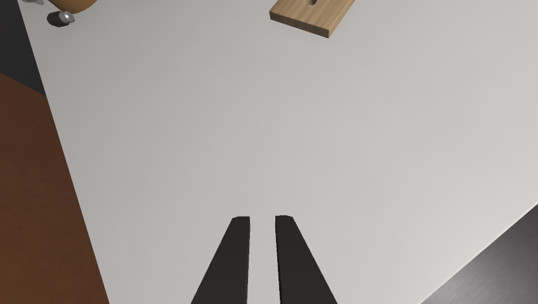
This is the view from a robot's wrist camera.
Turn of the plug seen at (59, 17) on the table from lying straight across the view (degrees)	3°
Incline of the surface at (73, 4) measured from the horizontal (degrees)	85°
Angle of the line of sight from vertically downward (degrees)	23°
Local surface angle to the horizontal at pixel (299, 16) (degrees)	2°
